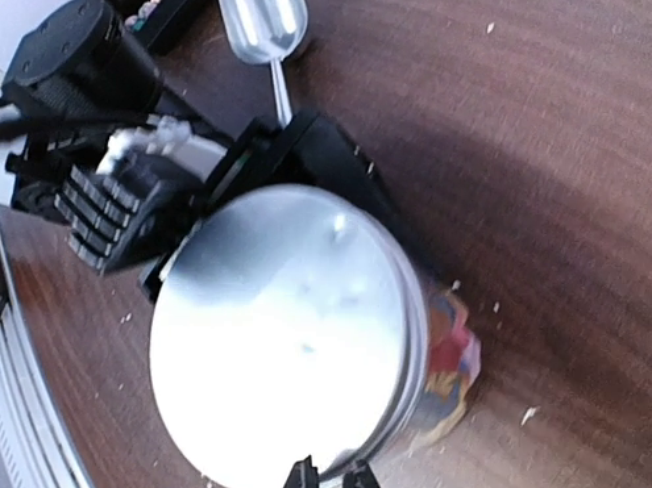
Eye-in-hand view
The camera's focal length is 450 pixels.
(1) What distance is point column 19, row 386 from the camera at?
Solution: about 36.8 cm
(2) Point column 336, row 26 — depth?
Solution: about 28.9 cm
(3) So is point column 36, row 330 further from the camera than 82 cm, would you say? Reply YES or NO.
Solution: NO
(4) Point column 229, row 61 is further than point column 469, row 122 by how much?
Solution: about 12.0 cm
